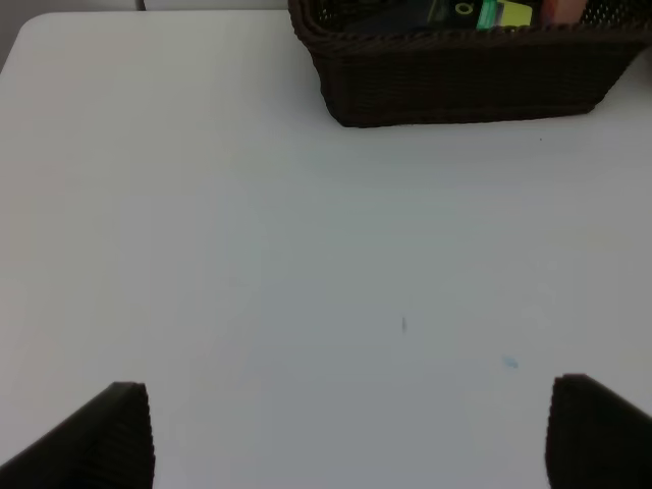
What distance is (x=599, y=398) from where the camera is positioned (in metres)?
0.106

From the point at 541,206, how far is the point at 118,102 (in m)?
0.372

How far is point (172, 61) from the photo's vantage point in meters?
0.587

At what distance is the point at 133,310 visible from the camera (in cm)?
42.8

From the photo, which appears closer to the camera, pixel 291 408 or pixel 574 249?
pixel 291 408

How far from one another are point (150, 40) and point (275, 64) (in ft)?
0.416

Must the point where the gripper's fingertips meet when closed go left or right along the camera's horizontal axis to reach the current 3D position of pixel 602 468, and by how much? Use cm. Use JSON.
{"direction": "right", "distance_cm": 4.0}

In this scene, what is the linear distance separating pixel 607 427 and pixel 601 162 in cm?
47.3

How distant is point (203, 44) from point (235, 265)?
26.5 cm

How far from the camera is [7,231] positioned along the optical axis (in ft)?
1.524

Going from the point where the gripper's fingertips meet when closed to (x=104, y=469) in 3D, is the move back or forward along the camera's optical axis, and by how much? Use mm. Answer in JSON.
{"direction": "back", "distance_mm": 23}

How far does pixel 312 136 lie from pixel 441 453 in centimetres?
28.5

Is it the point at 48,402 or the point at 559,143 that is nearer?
the point at 48,402

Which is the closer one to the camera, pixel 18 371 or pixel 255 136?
pixel 18 371

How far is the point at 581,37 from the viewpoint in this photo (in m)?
0.451

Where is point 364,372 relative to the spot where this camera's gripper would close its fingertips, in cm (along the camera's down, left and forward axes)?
(5.1, -1.8, 28.0)

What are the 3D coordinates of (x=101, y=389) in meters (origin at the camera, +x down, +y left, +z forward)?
(0.089, 0.145, 0.393)

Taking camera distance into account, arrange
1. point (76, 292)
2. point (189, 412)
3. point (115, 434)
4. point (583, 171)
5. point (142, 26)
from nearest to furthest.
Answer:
point (115, 434) < point (189, 412) < point (76, 292) < point (583, 171) < point (142, 26)

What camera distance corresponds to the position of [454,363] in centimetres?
41.0

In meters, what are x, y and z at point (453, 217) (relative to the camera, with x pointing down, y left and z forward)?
(-0.024, -0.096, 0.484)

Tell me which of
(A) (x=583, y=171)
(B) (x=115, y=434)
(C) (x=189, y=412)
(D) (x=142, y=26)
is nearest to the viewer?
(B) (x=115, y=434)

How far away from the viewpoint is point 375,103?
0.511 metres

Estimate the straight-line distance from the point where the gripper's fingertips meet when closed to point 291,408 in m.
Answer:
0.276

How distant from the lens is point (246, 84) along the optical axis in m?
0.571

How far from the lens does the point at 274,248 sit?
0.462m

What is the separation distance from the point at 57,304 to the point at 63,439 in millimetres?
365

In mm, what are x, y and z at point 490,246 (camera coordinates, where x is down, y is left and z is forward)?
(-2, -120, 468)
